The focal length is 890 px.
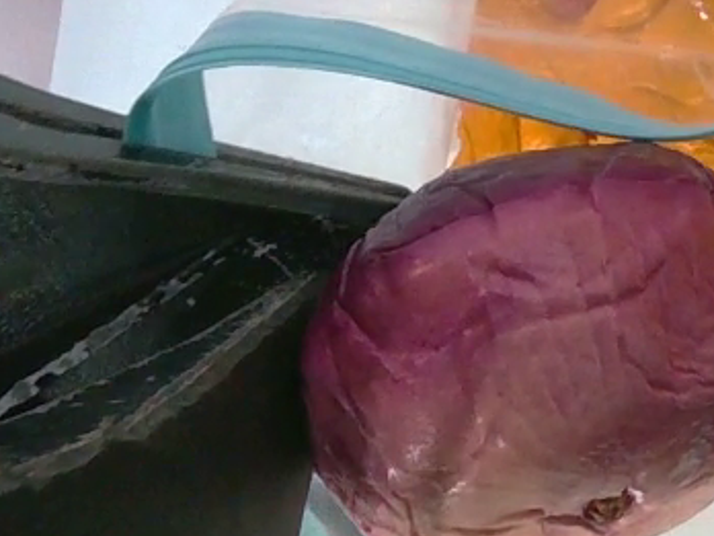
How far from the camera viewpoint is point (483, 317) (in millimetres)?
110

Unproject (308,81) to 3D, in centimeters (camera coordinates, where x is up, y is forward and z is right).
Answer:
(9.1, 44.1, -2.2)

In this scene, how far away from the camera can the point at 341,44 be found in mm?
135

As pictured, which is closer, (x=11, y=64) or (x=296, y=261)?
(x=296, y=261)

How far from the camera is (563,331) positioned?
0.11m

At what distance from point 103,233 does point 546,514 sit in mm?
76

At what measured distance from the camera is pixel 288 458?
0.13 meters

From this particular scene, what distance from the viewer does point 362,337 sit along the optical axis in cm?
11.7

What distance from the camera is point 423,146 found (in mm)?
393

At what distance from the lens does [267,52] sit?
0.14 m

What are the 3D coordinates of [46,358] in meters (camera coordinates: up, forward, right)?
(-0.012, 0.142, -0.043)

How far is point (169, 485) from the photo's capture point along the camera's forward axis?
96mm

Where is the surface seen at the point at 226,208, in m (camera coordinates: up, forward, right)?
(0.010, 0.146, -0.019)

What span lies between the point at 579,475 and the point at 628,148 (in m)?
0.04

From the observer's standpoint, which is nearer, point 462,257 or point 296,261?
point 462,257

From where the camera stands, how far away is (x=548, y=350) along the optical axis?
107mm

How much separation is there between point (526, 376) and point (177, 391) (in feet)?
0.13

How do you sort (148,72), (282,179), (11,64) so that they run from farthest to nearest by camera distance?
1. (11,64)
2. (148,72)
3. (282,179)

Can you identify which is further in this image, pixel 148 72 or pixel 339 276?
pixel 148 72

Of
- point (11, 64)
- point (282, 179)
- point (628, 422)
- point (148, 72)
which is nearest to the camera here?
point (628, 422)

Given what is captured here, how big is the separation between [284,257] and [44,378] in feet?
0.12

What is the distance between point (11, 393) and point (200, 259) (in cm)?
3.1

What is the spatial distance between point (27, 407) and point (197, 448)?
1.79 inches
